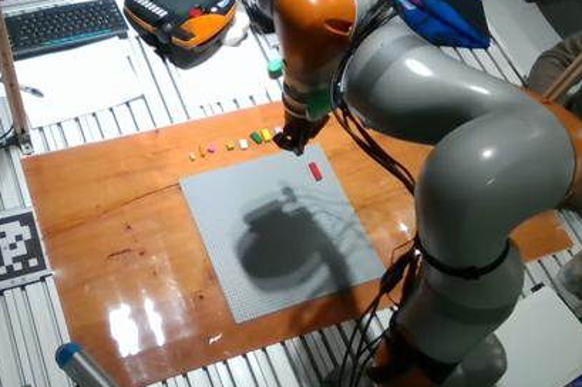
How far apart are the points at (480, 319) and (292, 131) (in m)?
0.531
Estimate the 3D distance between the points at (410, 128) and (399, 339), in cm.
30.8
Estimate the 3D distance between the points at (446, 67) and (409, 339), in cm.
37.9
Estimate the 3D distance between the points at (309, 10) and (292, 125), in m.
0.313
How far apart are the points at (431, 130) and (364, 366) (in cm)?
38.6
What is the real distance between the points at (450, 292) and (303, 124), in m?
0.474
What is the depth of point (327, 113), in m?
1.274
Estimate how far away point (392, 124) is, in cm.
85.4
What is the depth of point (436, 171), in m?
0.736
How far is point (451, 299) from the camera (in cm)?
85.0
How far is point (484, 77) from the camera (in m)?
0.814
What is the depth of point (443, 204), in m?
0.730
